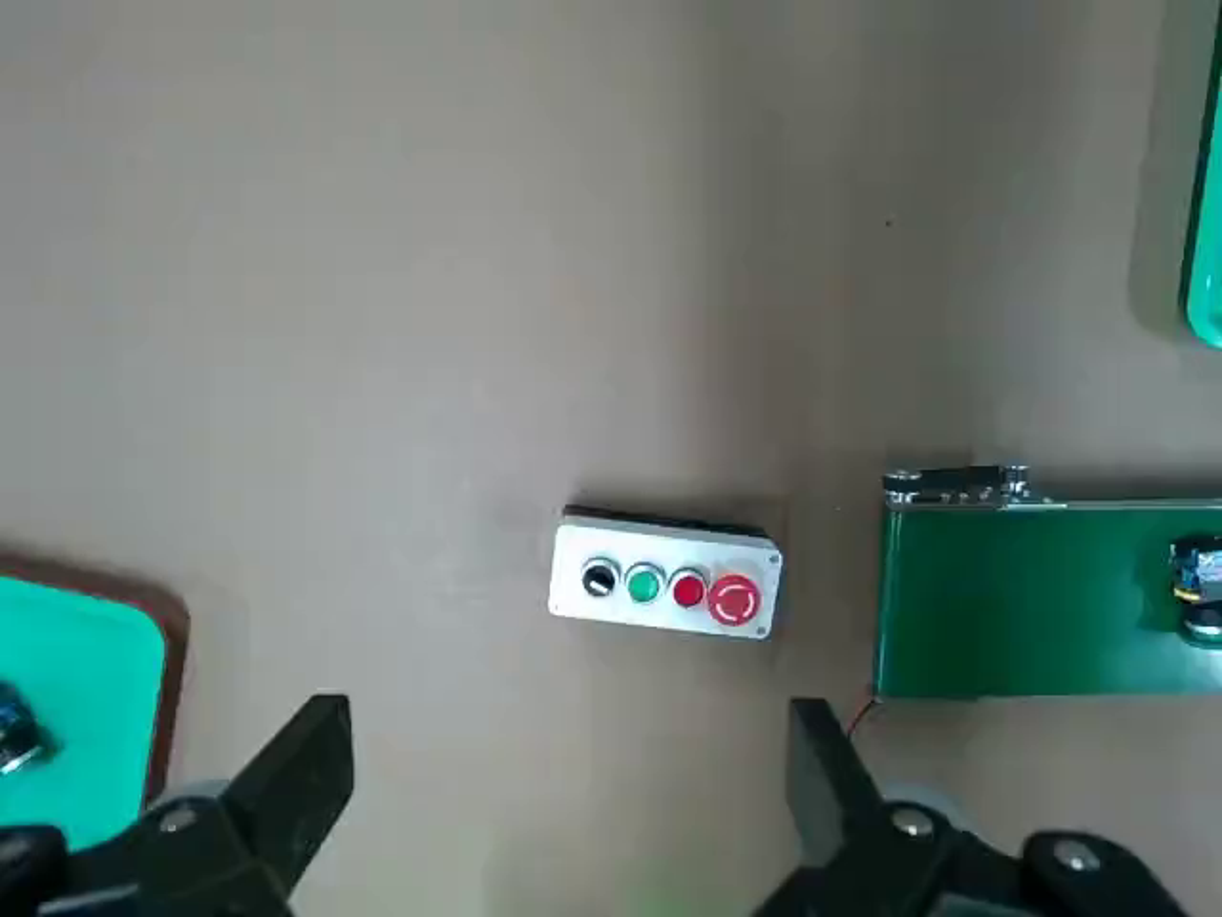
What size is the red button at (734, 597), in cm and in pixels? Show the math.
True span ≈ 3.6 cm
Opposite edges: (734, 575), (734, 625)
Span in the image = 625 - 575 = 50 px
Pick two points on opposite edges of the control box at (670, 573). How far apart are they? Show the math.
True span ≈ 16.9 cm
Opposite edges: (554, 559), (778, 587)
Span in the image = √((778 - 554)² + (587 - 559)²) = 226 px
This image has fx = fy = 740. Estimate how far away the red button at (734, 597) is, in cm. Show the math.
Depth = focal length · true span / span in the image = 740 · 3.6 / 50 = 53.3 cm
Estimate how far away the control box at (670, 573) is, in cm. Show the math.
Depth = focal length · true span / span in the image = 740 · 16.9 / 226 = 55.3 cm
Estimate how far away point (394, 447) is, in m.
0.60
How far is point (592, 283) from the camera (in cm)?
58.2
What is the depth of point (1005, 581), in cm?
56.7
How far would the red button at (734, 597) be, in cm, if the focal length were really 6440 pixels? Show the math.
Depth = focal length · true span / span in the image = 6440 · 3.6 / 50 = 463.7 cm
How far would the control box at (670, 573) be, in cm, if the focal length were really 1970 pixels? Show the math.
Depth = focal length · true span / span in the image = 1970 · 16.9 / 226 = 147.3 cm
